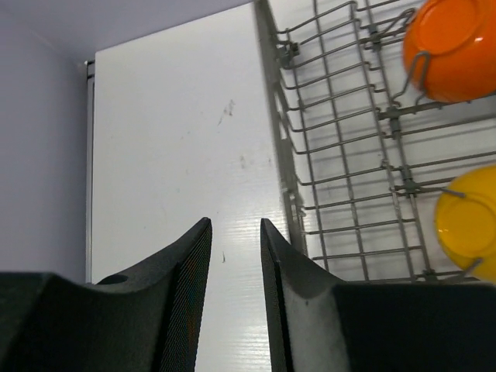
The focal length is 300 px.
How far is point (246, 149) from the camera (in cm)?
43.2
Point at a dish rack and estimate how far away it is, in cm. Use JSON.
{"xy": [369, 151], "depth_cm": 38.2}
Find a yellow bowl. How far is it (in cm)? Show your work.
Location: (466, 218)
Endpoints: (465, 174), (465, 268)
Size in pixels = 268 - 174 = 94 px
Physical size ≈ 8.1 cm
Distance from the camera = focal length * physical size / size in pixels = 300 * 8.1 / 94 = 25.9 cm
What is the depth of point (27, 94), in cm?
46.5
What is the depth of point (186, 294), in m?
0.09
